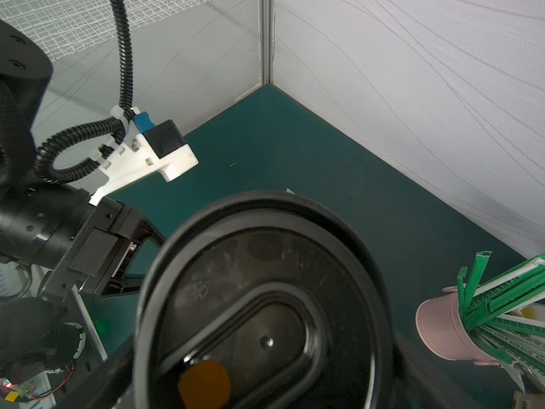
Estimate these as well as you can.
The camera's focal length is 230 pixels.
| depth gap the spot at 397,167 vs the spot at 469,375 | 8.1 inches |
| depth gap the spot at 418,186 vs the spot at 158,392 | 21.7 inches |
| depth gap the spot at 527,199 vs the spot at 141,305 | 15.9 inches |
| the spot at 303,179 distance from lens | 23.9 inches |
